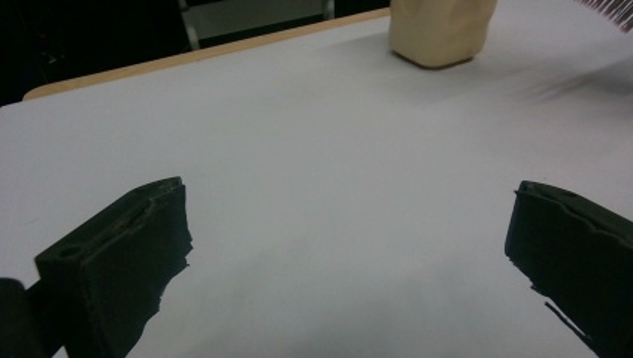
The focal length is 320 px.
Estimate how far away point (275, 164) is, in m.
0.231
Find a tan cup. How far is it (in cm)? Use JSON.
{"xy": [439, 24], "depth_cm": 30.0}
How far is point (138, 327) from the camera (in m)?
0.067
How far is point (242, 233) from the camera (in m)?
0.186
